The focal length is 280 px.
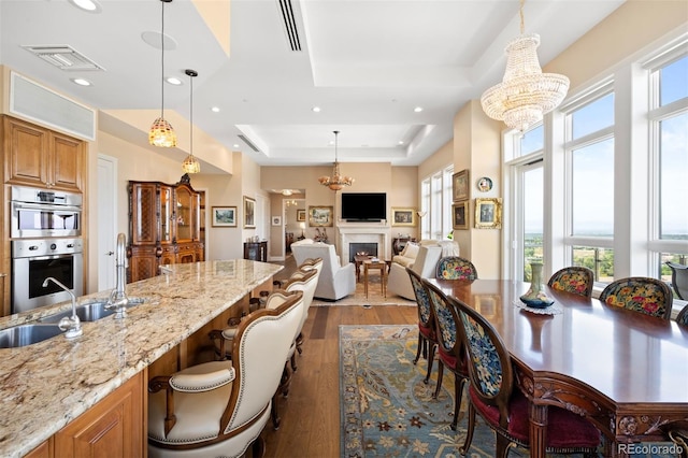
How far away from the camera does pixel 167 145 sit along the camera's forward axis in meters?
2.62

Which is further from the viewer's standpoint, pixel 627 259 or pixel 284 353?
pixel 627 259

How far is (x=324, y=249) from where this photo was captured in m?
4.79

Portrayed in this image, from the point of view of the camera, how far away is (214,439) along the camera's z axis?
119 centimetres

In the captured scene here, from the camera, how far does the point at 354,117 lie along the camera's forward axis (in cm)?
499

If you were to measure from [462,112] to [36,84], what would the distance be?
209 inches

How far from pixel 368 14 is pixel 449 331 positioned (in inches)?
124

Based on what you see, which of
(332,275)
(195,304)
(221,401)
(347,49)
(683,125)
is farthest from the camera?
(332,275)

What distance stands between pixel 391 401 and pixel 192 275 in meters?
2.02

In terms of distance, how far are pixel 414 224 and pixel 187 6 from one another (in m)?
8.24

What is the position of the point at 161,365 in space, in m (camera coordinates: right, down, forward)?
(-1.01, 0.76, 1.57)

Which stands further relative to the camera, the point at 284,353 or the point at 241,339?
the point at 284,353

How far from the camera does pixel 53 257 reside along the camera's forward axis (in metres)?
2.98

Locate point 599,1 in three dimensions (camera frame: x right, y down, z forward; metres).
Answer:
(2.27, -2.02, 2.51)

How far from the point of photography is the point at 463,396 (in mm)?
2303

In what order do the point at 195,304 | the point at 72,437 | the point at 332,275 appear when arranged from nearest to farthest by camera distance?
the point at 72,437 < the point at 195,304 < the point at 332,275

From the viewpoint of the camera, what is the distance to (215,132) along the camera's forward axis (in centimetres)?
587

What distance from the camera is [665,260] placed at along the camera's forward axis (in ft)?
7.82

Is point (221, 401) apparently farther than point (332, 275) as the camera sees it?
No

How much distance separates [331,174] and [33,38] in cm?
735

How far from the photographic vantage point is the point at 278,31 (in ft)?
9.48

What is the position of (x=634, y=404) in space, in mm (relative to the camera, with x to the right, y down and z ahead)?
(984, 594, 956)

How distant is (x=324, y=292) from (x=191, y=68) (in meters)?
3.73
